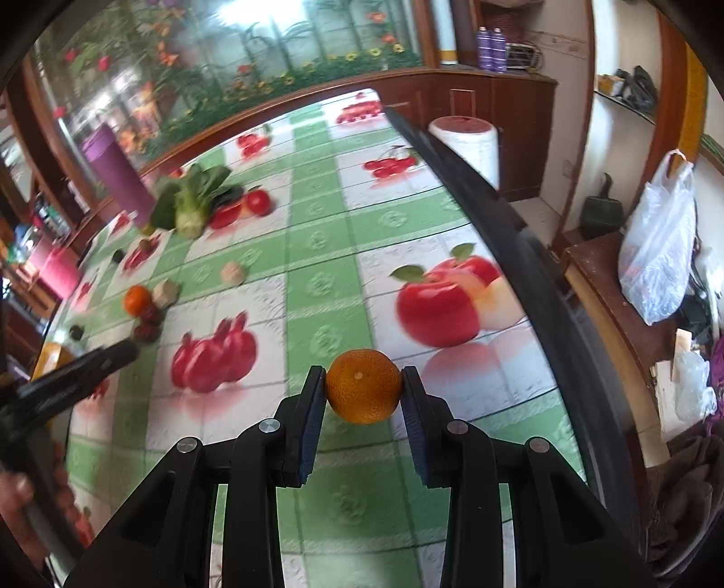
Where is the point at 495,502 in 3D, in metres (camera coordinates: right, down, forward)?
(0.030, 0.045, 0.045)

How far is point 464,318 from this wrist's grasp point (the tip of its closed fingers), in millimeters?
77

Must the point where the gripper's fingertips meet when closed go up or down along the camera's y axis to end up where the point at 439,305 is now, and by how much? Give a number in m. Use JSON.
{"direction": "up", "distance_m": 0.034}

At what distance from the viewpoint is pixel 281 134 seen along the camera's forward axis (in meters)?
0.402

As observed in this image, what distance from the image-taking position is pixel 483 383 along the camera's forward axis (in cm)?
13.8

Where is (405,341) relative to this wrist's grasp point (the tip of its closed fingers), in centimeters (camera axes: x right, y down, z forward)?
(2.6, -1.3, 3.6)

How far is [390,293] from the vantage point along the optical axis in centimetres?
18.7

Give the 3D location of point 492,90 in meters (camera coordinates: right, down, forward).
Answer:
(0.548, -0.874, 0.802)

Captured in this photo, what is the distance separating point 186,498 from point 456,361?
0.473 feet

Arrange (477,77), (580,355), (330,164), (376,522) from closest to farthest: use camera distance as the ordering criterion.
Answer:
(376,522) < (580,355) < (330,164) < (477,77)

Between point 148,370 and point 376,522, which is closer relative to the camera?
point 376,522

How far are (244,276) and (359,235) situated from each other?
10.5 centimetres

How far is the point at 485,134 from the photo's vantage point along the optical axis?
80.1 cm

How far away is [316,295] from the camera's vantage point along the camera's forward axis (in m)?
0.200

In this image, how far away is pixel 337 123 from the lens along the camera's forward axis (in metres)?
0.394

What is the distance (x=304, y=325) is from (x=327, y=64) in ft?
3.940

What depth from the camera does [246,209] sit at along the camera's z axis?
305 millimetres

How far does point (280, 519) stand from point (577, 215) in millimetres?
1325

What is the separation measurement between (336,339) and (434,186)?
176 mm

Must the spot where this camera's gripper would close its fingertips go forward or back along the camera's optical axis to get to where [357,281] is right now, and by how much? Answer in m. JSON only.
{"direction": "forward", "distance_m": 0.071}

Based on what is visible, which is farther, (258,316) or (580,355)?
(258,316)

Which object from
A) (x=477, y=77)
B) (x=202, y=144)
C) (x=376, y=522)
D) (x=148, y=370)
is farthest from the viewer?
(x=202, y=144)

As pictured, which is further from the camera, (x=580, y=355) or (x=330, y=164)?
(x=330, y=164)

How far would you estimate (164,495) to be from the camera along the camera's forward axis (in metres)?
0.045

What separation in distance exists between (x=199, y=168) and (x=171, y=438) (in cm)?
31.8

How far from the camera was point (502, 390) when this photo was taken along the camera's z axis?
0.133 meters

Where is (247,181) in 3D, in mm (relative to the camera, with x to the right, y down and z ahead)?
(-164, -175, 354)
